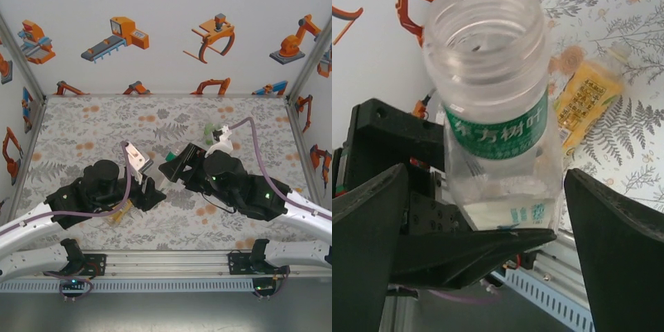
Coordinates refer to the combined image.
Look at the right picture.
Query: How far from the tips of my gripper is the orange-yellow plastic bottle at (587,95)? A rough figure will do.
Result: 29 centimetres
